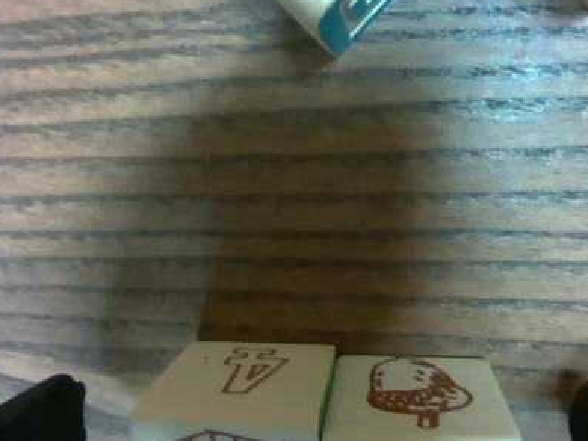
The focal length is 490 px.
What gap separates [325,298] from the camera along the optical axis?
10.0 cm

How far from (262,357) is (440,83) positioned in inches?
2.46

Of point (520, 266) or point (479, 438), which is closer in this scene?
point (479, 438)

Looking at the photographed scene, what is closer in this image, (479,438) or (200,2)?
(479,438)

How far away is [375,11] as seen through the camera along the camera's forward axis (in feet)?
0.280

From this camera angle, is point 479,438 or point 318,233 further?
point 318,233

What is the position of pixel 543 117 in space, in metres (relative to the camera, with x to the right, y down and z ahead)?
(0.046, -0.019, 0.087)

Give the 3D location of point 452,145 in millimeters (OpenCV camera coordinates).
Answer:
(30, -14, 91)

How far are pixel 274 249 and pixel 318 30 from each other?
0.046 meters

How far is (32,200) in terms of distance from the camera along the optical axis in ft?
0.356

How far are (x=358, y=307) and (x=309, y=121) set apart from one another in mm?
39

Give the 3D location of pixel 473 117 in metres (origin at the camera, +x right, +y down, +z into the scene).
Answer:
(0.034, -0.019, 0.090)

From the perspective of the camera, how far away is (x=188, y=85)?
3.88 inches

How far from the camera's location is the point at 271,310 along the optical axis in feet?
0.337

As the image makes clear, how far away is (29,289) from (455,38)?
10.3 centimetres

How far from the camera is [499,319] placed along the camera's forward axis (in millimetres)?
94

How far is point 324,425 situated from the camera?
0.251ft

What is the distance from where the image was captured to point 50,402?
8.5 cm

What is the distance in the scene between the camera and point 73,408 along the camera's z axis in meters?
0.091

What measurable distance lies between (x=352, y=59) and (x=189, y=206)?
4.4 centimetres

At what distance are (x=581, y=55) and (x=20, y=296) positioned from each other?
0.409 feet
